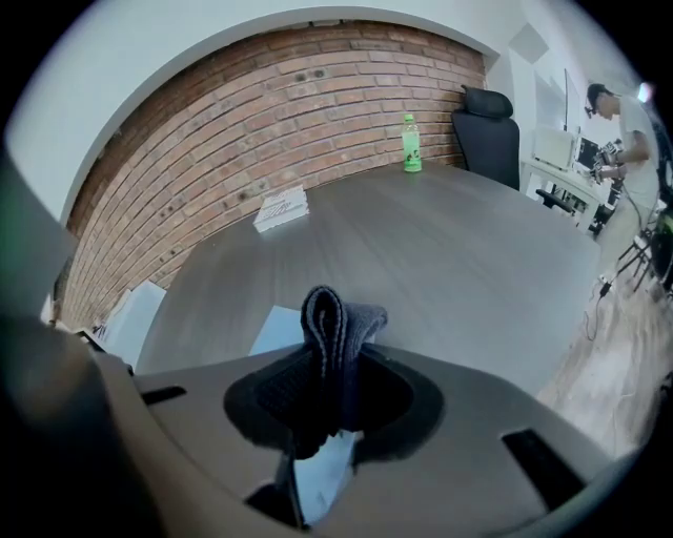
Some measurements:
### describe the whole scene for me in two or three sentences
a wide fisheye view looks across a large dark table in a room with a brick wall and white trim, with a folded dark cloth at the gripper in front. a green bottle and a white box-like item sit toward the back of the table, and a black office chair is behind it. on the right, a person in light clothes and a dark cap stands near a white desk with equipment on it.

### The spot at column 252, row 233 and the spot at column 232, row 276: which is further from the camera?
the spot at column 252, row 233

### Of the spot at column 449, row 333 and the spot at column 394, row 160, which is a longer way from the camera?
the spot at column 394, row 160

### The folded dark navy cloth seen at column 340, row 322 or the spot at column 437, row 356: which one is farther away from the camera?
the spot at column 437, row 356

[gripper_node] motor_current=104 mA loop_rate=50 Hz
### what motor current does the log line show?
the motor current is 104 mA.

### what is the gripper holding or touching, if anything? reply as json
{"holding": "folded dark navy cloth"}

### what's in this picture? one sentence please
a gripper's-eye fisheye view of a folded dark navy cloth held over a dark table, with a brick wall behind it and a person off to the right.

